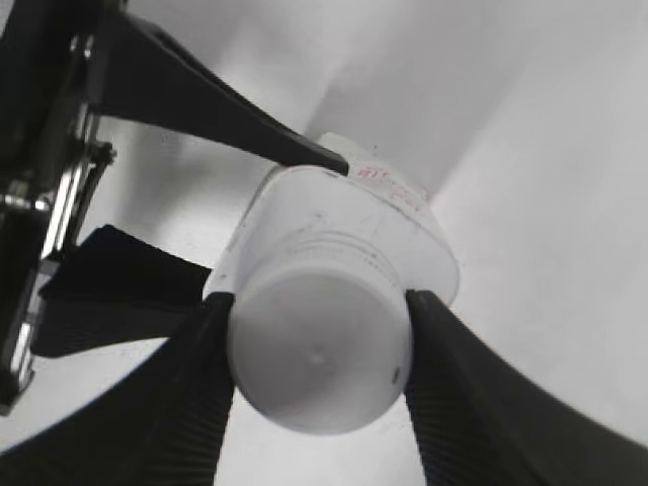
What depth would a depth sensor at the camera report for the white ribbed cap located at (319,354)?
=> About 101 millimeters.
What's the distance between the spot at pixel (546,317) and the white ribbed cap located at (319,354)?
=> It's about 169 millimeters.
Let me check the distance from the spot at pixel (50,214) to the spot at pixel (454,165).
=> Approximately 156 millimeters.
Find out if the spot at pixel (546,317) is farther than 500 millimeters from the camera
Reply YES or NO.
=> NO
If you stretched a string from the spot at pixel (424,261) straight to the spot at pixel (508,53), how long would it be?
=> That's roughly 123 millimeters.
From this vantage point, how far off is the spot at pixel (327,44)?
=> It's about 208 millimeters away.
